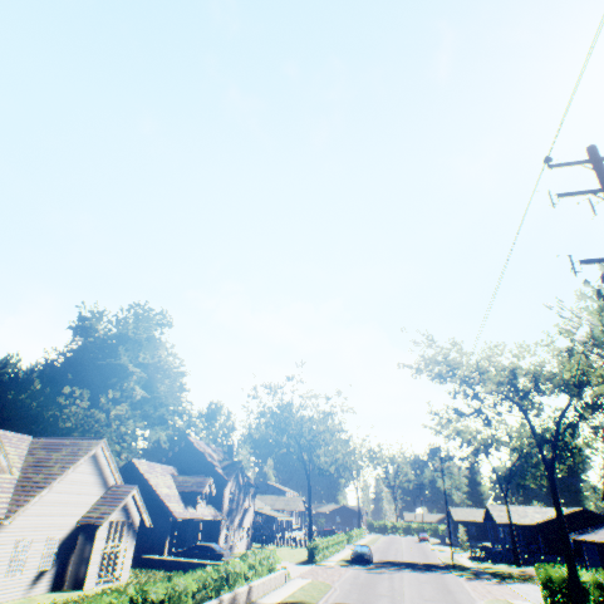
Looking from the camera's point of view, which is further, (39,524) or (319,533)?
(319,533)

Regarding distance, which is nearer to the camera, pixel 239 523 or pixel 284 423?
pixel 239 523

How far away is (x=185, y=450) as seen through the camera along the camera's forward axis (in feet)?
150

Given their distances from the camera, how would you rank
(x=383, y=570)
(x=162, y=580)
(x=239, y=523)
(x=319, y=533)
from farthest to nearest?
(x=319, y=533), (x=239, y=523), (x=383, y=570), (x=162, y=580)

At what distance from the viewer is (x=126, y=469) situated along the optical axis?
35896 mm

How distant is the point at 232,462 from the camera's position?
46.3 meters

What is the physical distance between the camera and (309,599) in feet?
74.1

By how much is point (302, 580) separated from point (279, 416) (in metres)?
29.6

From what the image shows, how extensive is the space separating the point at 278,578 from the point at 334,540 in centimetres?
2370

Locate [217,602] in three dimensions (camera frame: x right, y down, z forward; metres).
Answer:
(-3.76, 13.19, 17.54)

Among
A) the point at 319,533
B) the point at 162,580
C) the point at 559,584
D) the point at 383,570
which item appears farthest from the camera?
the point at 319,533

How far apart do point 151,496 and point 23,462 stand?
1417cm

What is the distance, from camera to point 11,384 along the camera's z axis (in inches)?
2642

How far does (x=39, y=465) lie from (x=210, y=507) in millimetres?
22331

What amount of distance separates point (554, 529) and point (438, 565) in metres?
20.4

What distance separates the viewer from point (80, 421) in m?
53.7

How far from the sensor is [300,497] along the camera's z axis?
7463cm

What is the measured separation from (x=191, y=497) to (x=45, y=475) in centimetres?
1896

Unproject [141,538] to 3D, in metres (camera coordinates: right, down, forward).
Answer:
(-13.47, 19.68, 32.94)

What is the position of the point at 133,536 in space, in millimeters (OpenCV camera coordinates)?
(-11062, 15362, 25822)

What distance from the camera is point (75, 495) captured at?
22753mm

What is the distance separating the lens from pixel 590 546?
4085 centimetres

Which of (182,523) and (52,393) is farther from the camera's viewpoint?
(52,393)
